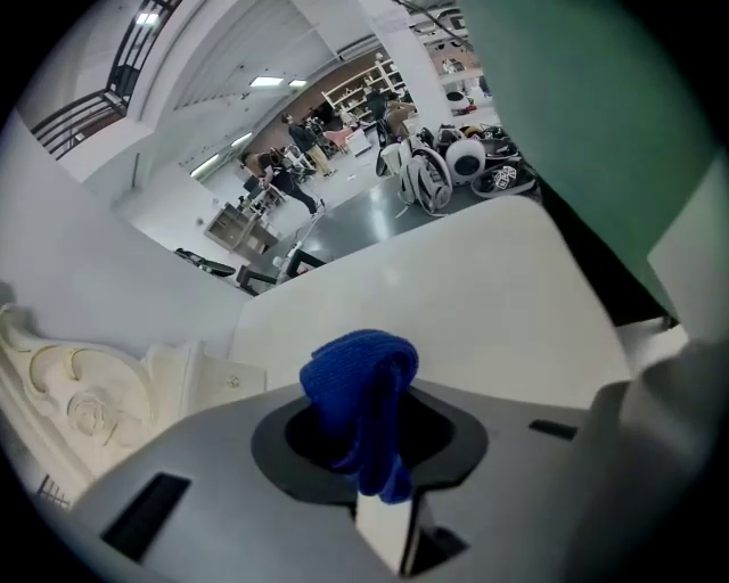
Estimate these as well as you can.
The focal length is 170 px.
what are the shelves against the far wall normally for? Shelves are normally used for storing or displaying things.
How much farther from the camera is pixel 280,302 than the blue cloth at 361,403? Roughly 17.3cm farther from the camera.
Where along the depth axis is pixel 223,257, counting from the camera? Depth: 263.8cm.
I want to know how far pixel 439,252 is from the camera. It's 14.3cm away.
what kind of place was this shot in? A large indoor workspace with white walls, ceiling lights and several people in the background.
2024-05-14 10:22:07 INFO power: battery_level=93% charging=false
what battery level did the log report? 93%
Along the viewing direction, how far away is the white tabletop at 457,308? It's roughly 11.5cm from the lens.
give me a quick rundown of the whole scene A gripper is in the foreground with a bunched-up blue cloth at its opening, in front of a pale flat surface. Behind that there's a dark table with white and grey equipment on it, and people standing around a busy room with shelves. Ornate cream molding is on the left and a big green surface is on the upper right.
